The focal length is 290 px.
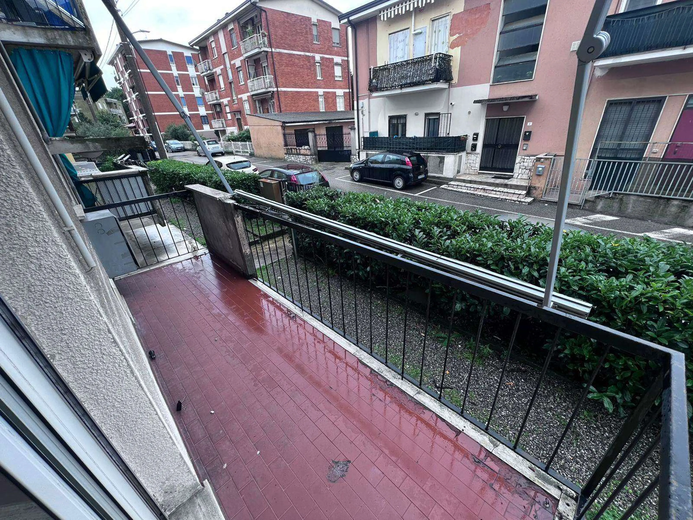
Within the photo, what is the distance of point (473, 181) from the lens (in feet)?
38.2

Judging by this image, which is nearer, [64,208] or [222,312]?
[64,208]

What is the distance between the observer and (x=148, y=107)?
440 inches

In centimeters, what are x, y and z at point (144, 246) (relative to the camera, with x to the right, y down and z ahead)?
(-424, -29, 604)

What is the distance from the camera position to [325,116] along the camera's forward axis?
2352 centimetres

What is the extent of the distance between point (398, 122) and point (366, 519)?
16.0 metres

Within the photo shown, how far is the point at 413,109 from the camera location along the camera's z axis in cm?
1404

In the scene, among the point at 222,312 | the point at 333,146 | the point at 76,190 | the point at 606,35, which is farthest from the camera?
the point at 333,146

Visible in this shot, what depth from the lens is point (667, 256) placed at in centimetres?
266

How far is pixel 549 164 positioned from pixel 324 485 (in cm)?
1130

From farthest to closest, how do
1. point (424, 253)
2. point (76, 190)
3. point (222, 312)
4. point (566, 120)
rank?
point (566, 120)
point (76, 190)
point (222, 312)
point (424, 253)

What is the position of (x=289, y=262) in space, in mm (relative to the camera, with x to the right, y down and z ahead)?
(-1087, 53, 5465)

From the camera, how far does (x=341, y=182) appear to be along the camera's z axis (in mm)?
13805

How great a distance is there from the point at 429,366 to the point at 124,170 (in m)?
8.82

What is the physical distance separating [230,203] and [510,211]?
343 inches

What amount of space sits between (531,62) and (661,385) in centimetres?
1328

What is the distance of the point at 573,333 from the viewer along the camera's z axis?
2213 mm

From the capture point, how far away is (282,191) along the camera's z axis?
8469mm

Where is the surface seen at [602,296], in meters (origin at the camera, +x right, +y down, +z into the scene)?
(2.13, 0.30, 2.39)

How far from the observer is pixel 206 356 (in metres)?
2.82

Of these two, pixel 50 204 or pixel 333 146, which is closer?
pixel 50 204

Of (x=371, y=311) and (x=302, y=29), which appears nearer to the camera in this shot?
(x=371, y=311)

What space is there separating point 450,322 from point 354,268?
33.8 inches
